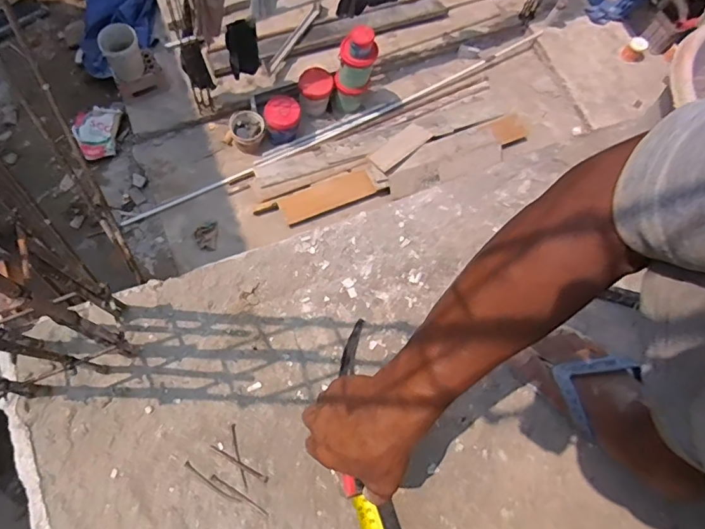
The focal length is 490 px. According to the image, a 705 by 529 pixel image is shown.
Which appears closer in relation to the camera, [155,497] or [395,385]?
[395,385]

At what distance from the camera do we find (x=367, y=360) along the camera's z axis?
602 mm

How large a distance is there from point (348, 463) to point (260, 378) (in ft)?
0.65

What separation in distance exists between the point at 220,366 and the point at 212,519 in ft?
0.54

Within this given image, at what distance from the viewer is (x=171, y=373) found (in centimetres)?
55.3

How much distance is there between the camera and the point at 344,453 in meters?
0.40

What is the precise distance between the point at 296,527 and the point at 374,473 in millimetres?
192

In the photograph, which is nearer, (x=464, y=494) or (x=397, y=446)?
(x=397, y=446)

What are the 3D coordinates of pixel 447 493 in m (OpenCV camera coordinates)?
(0.103, 0.258, 0.571)

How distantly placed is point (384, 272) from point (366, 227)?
2.60 inches

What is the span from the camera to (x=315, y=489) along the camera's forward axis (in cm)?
54.4

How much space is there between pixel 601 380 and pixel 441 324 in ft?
1.09

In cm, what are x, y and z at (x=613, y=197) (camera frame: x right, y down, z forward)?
(13.5, -3.5, 27.8)

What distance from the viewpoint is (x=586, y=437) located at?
2.012 ft

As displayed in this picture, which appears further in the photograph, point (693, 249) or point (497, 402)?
point (497, 402)

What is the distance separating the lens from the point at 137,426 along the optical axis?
1.745ft

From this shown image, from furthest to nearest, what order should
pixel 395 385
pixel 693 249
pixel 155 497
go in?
1. pixel 155 497
2. pixel 395 385
3. pixel 693 249

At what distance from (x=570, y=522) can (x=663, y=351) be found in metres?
0.36

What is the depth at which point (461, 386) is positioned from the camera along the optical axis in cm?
35.3

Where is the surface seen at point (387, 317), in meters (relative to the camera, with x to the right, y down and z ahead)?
(0.041, 0.067, 0.625)

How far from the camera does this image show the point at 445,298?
347 mm

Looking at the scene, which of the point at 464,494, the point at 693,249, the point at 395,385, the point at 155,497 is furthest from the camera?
the point at 464,494

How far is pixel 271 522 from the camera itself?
0.53m
